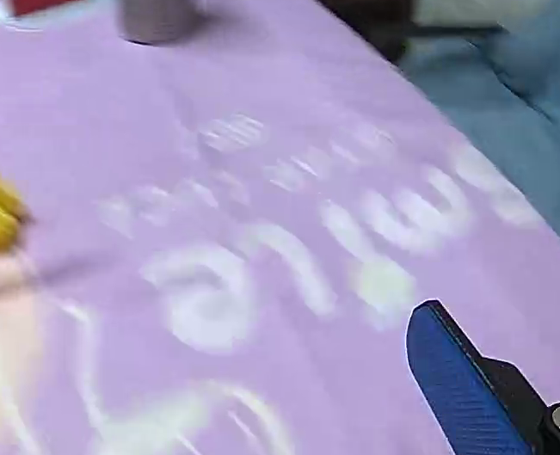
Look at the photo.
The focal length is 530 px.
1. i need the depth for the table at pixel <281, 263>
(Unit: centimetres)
28.4 cm
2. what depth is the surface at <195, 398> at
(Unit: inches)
9.1 in
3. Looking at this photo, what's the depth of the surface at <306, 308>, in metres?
0.267 m
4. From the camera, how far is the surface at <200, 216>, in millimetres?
303 mm
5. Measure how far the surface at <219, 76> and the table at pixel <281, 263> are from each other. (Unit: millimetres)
186 mm
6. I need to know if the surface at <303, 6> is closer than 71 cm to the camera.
yes
